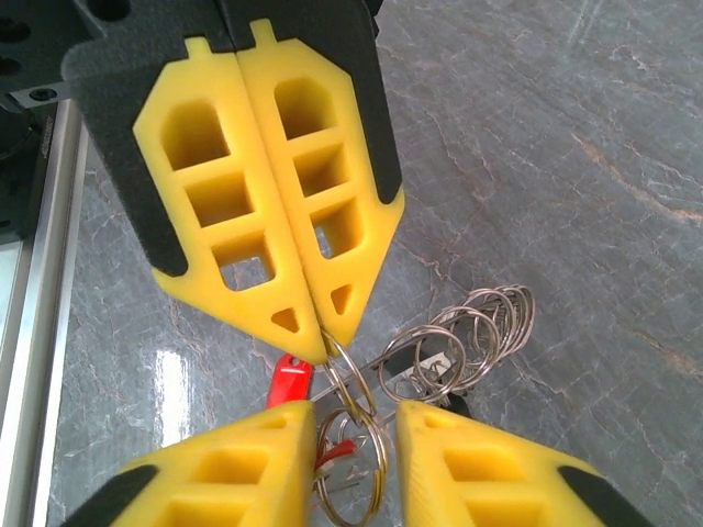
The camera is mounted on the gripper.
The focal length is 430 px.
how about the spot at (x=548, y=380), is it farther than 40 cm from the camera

nope

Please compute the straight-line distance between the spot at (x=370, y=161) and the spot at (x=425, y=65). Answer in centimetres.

It comes to 34.8 cm.

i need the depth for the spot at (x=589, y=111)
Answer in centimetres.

The spot at (x=589, y=111) sits about 35.4 cm away.

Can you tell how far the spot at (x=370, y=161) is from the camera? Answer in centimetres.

Somewhere near 8.7 cm.

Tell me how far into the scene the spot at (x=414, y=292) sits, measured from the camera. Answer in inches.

The depth is 10.9 in.

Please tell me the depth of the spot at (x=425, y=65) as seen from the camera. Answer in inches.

15.4 in from the camera.

